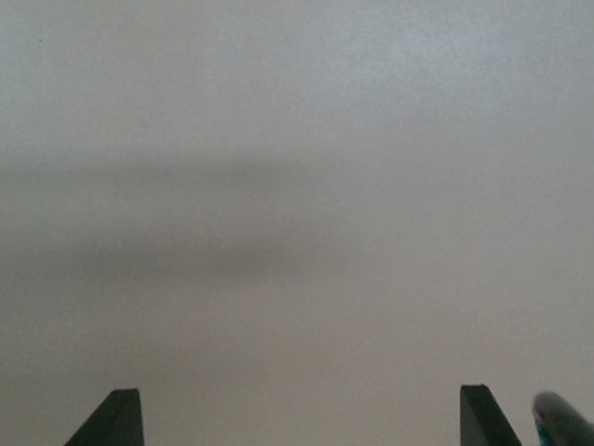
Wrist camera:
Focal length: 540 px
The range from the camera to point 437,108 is 56.1 cm.
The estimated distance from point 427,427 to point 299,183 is 33.2 cm.
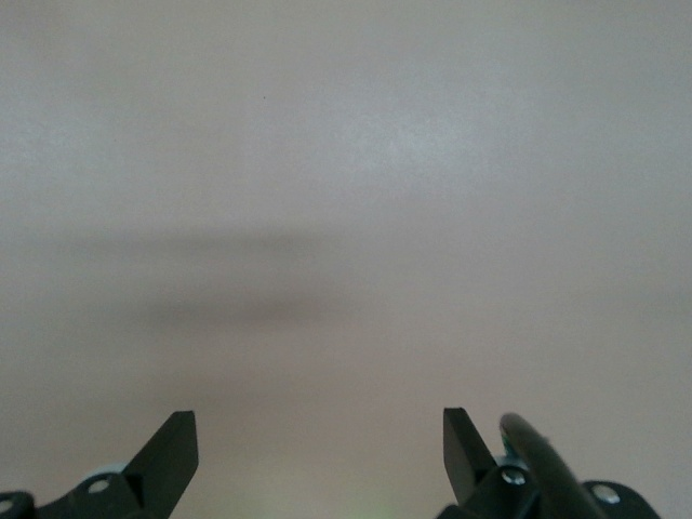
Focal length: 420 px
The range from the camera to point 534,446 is 12.3 cm.
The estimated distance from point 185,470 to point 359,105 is 50.0 cm.
